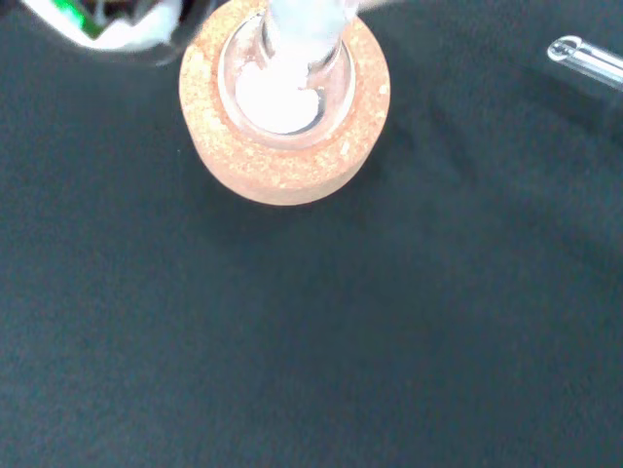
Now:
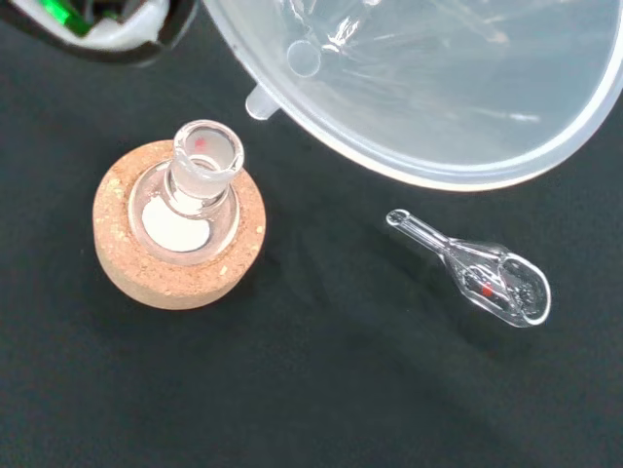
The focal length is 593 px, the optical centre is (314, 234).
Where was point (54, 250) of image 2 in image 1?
[147, 151]
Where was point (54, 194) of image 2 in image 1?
[135, 85]
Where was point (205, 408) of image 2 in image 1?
[346, 314]
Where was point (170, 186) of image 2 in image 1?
[267, 49]
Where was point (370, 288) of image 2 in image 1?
[533, 149]
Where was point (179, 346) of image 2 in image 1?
[305, 247]
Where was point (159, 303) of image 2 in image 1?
[274, 199]
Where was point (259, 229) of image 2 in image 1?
[382, 89]
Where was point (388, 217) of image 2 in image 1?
[551, 51]
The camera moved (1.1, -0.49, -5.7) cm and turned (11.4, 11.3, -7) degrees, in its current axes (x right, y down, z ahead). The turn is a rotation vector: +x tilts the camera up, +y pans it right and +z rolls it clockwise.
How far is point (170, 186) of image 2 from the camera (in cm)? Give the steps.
Match in image 1: (267, 49)
Lens distortion: small
Corrected for the turn = (267, 49) rotated by (-11.4, -11.3, 7) degrees = (166, 157)
Parallax in y = 157 - 186 = -29 px
Pixels from centre = 157 - 234 = -77 px
Depth = (focal length * move down - pixels from centre * move ahead) / parallax = (593 * (-0.49) - (-77) * (-5.7)) / (-29) = (-290.57 - 438.9) / (-29) = -729.47 / (-29) = 25.2 cm
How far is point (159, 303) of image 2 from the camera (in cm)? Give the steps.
Match in image 1: (274, 199)
Lens distortion: small
Corrected for the turn = (274, 199) rotated by (-11.4, -11.3, 7) degrees = (150, 306)
Parallax in x = 150 - 159 = -9 px, too small to triangulate
Depth by eye ≈ 28.0 cm
